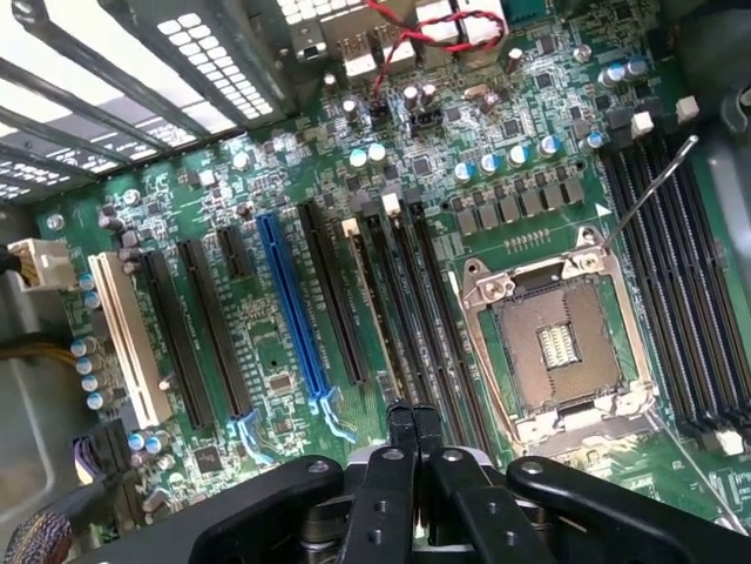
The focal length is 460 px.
(1) How about the bare processor socket, does it exceed 200 mm across?
Solution: No
